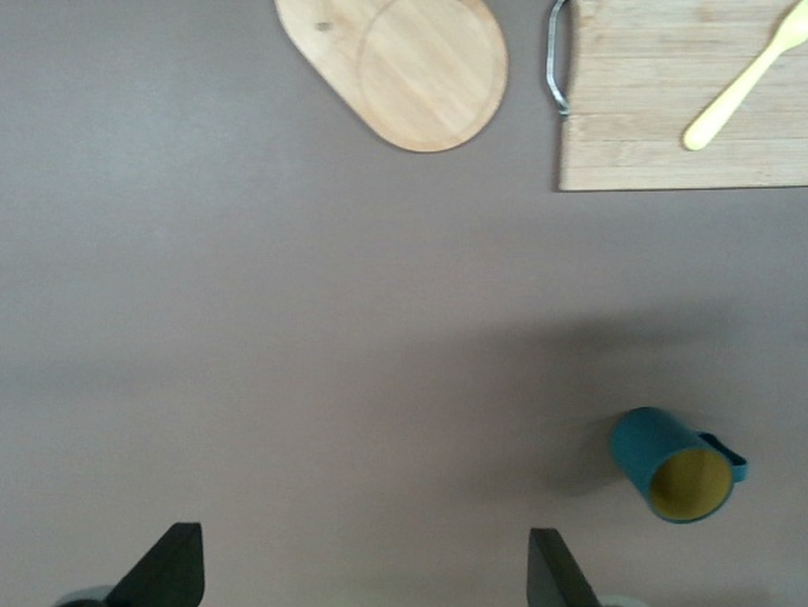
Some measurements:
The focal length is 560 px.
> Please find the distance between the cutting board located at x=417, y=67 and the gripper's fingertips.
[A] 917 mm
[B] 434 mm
B
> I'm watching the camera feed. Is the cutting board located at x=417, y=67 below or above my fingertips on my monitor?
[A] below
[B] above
B
